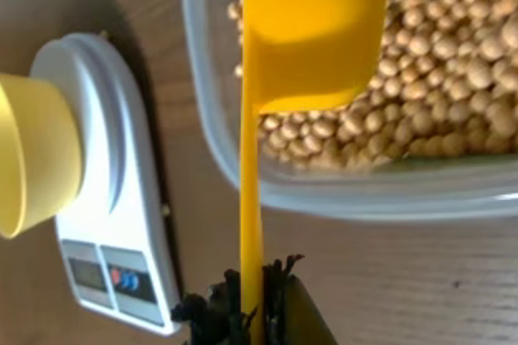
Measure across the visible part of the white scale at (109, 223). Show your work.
Actual size ≈ 22.1 cm
Edge pixels: (77, 33), (127, 322)
Size in pixels = √((127 - 77)² + (322 - 33)²) = 293 px
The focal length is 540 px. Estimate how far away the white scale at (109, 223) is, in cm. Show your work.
Distance from the camera = focal length × actual size / size in pixels = 540 × 22.1 / 293 = 40.7 cm
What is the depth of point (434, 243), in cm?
22.6
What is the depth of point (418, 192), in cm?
14.9
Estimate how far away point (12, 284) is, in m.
0.654
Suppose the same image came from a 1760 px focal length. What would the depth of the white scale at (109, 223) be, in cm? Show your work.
Distance from the camera = focal length × actual size / size in pixels = 1760 × 22.1 / 293 = 132.8 cm
